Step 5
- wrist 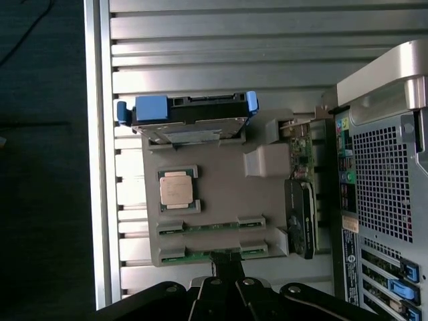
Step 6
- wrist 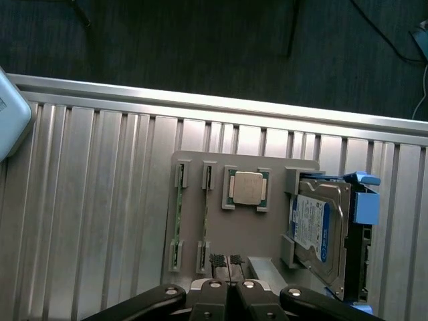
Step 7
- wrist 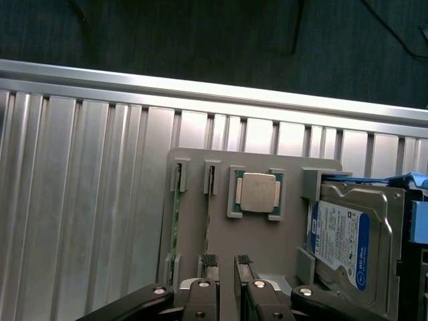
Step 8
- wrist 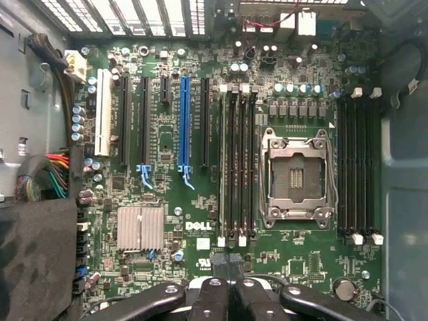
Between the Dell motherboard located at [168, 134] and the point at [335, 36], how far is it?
Roughly 209 mm.
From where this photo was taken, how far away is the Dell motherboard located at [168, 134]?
Roughly 274 mm.
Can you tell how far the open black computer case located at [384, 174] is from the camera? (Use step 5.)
Roughly 276 mm.
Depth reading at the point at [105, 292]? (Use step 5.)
Roughly 368 mm.
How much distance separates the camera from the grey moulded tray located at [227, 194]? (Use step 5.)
Roughly 369 mm.
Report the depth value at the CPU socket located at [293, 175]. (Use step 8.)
Roughly 273 mm.
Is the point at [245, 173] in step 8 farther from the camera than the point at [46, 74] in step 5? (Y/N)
N.
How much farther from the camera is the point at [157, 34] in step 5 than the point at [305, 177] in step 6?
57 mm.
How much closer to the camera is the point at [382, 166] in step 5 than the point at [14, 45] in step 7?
861 mm.
